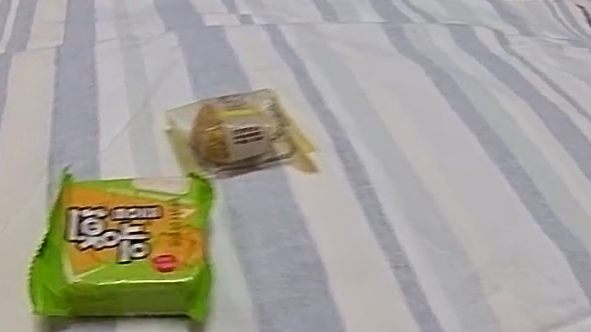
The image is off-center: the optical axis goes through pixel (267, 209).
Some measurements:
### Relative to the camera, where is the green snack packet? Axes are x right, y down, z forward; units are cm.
[-5.5, 1.9, 21.2]

